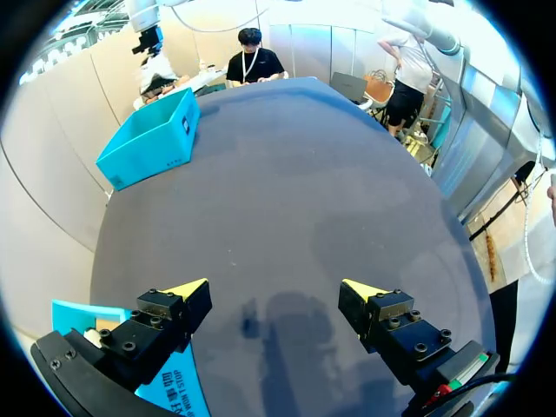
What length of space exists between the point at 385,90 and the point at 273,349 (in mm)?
2112

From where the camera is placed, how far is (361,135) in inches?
19.04

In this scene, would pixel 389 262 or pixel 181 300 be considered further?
pixel 389 262

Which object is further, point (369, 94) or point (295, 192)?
point (369, 94)

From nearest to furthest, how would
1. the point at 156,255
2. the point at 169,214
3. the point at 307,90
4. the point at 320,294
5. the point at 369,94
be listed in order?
the point at 320,294 → the point at 156,255 → the point at 169,214 → the point at 307,90 → the point at 369,94

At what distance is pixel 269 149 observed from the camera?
46.3cm

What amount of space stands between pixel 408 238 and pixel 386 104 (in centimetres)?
179.8

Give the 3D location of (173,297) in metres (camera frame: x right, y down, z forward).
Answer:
(-0.048, 0.040, 0.070)

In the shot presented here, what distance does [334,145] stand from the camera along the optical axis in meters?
0.46

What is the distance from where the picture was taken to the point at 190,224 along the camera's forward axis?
35.0 cm

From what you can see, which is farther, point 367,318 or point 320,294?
point 320,294

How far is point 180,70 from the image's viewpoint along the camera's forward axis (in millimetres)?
1496

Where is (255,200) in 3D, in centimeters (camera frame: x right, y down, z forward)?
(-4.1, -2.5, 37.1)

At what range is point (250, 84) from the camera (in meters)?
0.85

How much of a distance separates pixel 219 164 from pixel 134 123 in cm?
54.6

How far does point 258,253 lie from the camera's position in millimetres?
307

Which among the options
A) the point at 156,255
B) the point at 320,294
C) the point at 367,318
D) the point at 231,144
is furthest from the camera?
the point at 231,144

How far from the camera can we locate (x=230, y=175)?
420mm

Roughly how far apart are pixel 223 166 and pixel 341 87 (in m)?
1.53

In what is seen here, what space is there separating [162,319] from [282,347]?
228 millimetres

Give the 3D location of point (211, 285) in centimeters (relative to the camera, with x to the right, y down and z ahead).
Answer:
(-10.8, 12.2, 27.7)

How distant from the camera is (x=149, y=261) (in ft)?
1.00

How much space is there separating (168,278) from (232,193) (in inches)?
8.68
